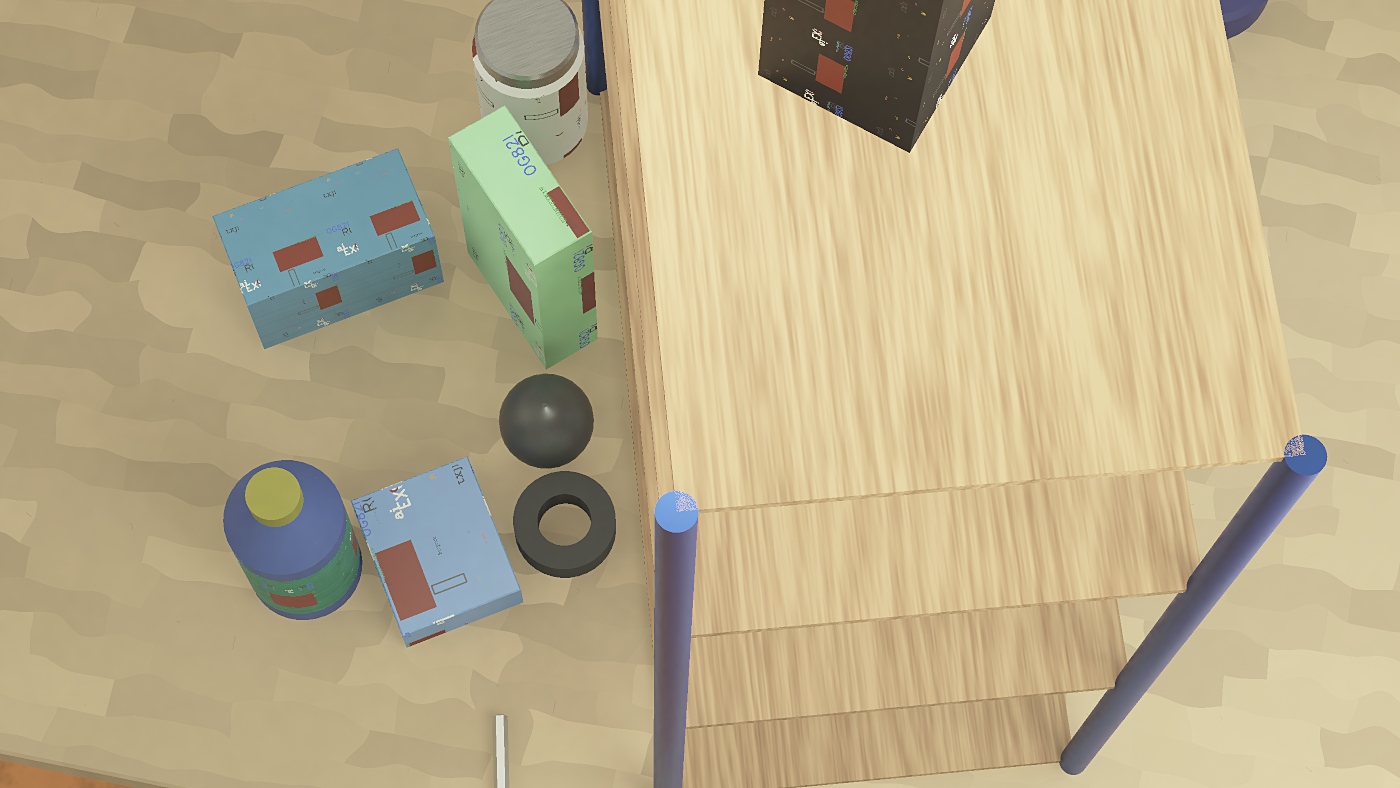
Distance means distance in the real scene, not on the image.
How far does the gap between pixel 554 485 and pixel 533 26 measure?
27.3cm

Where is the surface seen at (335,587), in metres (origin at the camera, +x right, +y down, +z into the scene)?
(-0.211, 0.112, 1.476)

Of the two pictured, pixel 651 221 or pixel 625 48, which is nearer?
pixel 651 221

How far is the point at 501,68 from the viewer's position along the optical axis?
4.922ft

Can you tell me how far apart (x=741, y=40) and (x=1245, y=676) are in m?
0.657

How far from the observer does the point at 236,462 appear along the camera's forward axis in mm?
1542

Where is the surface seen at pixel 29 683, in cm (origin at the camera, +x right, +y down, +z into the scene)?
(-39.3, 17.0, 149.4)

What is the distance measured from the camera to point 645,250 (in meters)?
1.185

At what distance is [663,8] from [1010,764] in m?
0.624

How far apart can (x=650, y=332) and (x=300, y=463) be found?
0.341m

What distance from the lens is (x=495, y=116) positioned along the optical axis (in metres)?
1.440

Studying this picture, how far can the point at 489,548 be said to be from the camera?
58.90 inches

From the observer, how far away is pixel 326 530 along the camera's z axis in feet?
4.652

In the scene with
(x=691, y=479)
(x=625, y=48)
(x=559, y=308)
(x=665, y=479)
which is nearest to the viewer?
(x=691, y=479)

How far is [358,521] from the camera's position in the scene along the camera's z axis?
1.501 metres

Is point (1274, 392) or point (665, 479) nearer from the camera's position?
point (1274, 392)

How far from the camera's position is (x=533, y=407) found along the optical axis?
4.915 feet
